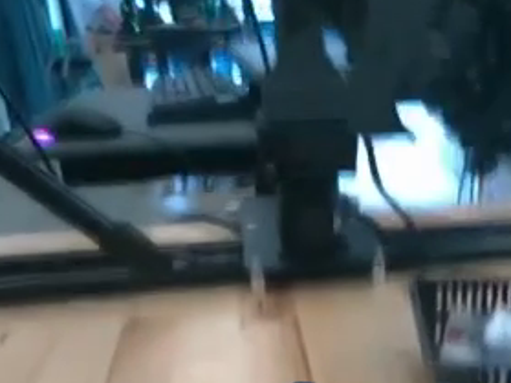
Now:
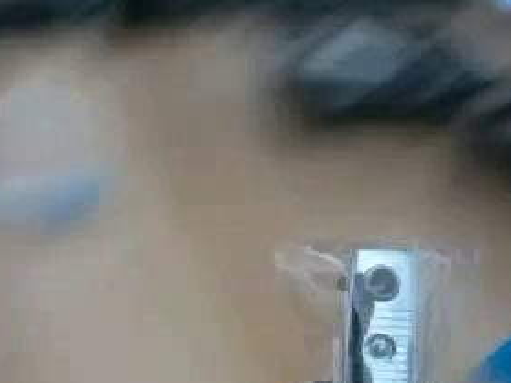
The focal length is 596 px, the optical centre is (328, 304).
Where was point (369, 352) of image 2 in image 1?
moved
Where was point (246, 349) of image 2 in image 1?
out of view
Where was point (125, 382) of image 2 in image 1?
out of view
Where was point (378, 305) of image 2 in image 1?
moved
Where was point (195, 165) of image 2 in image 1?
out of view
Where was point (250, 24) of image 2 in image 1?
[382, 291]
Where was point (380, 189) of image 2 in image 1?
out of view
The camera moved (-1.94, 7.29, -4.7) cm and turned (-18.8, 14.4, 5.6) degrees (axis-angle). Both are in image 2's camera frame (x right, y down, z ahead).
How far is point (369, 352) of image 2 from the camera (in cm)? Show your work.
Same point in image 1: it moved, so can't triangulate
Depth by eye ≈ 10.2 cm
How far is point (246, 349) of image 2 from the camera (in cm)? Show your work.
Same point in image 1: out of view, so can't triangulate
Depth by eye ≈ 26.5 cm
